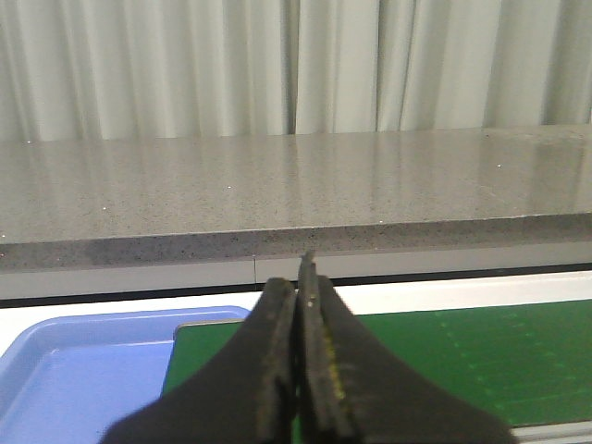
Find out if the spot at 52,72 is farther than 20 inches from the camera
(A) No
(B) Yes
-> (B) Yes
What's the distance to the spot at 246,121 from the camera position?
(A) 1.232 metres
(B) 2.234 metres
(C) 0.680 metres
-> (A) 1.232 metres
